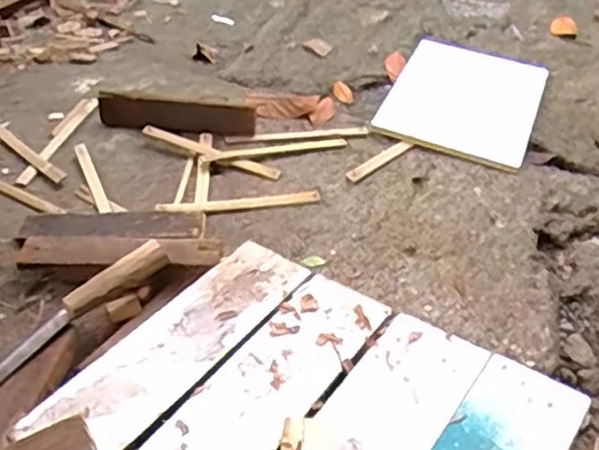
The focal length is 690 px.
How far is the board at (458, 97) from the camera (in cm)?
143.6
